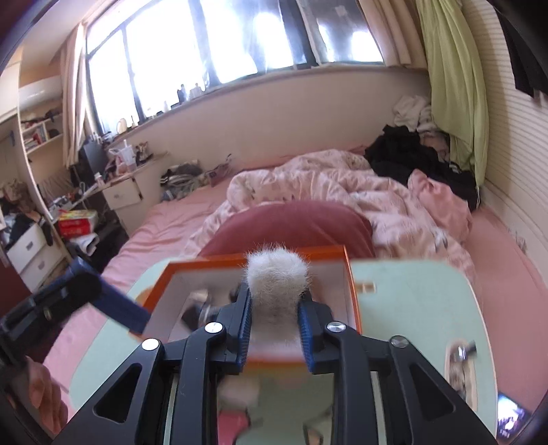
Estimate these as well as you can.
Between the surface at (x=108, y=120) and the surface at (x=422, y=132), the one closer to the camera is the surface at (x=422, y=132).
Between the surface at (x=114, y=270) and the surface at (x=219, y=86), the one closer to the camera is the surface at (x=114, y=270).
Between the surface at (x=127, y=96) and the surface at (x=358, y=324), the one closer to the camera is the surface at (x=358, y=324).
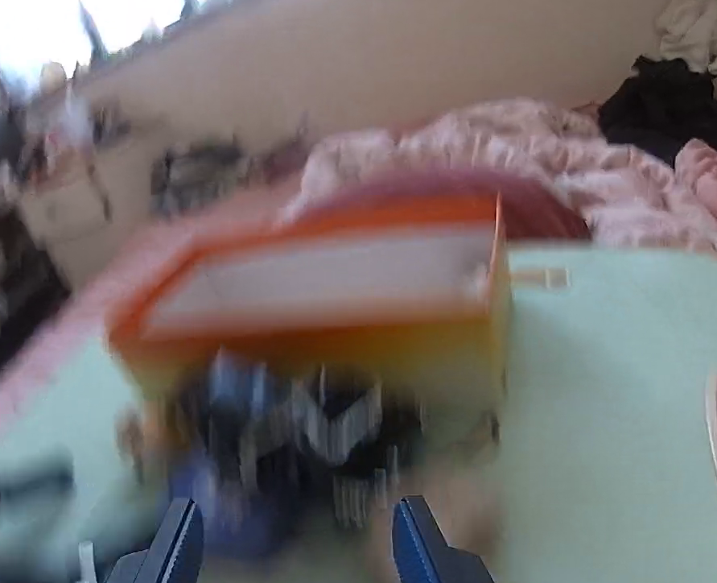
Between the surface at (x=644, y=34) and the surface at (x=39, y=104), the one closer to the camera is the surface at (x=644, y=34).
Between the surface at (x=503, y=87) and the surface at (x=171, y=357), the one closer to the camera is the surface at (x=171, y=357).
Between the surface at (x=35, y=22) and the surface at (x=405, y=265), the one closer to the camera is the surface at (x=405, y=265).
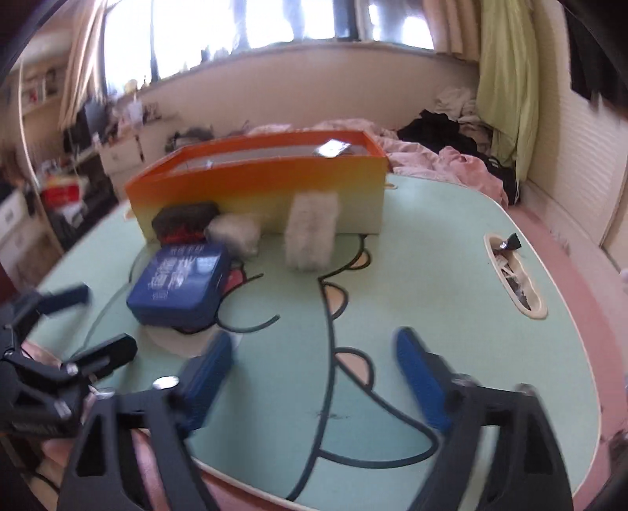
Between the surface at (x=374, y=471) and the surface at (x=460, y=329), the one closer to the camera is the surface at (x=374, y=471).
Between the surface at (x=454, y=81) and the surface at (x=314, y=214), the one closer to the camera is the surface at (x=314, y=214).
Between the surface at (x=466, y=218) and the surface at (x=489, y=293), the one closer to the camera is the surface at (x=489, y=293).
